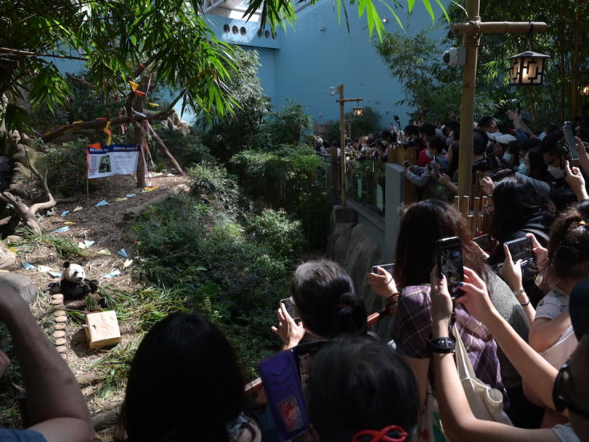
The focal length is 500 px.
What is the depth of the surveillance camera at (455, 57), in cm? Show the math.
Endpoints: (441, 57), (465, 57)
Actual size ≈ 14.0 cm
Size in the image = 465 − 441 = 24 px
Depth = focal length × actual size / size in the image = 500 × 14.0 / 24 = 291.7 cm
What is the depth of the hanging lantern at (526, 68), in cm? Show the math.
Endpoints: (510, 58), (549, 58)
Actual size ≈ 34.3 cm
Size in the image = 549 − 510 = 39 px
Depth = focal length × actual size / size in the image = 500 × 34.3 / 39 = 439.7 cm
